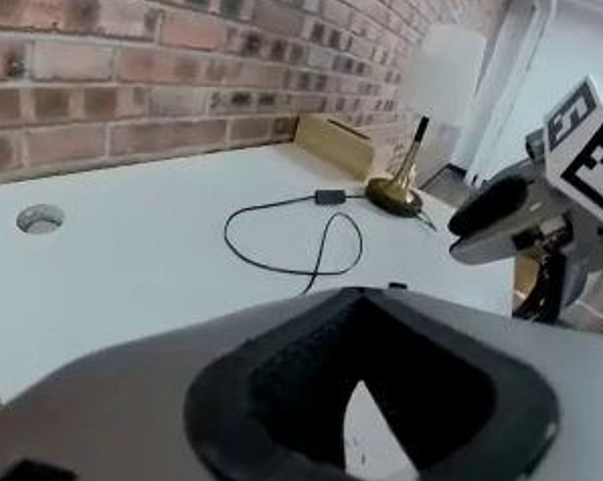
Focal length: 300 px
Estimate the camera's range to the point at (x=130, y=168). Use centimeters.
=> 46.7 cm
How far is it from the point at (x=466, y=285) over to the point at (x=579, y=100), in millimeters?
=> 354 mm
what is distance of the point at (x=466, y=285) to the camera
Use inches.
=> 17.7 in
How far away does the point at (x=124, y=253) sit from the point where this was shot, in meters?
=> 0.341 m
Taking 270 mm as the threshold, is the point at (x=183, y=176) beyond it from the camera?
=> yep
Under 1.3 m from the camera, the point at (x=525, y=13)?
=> nope
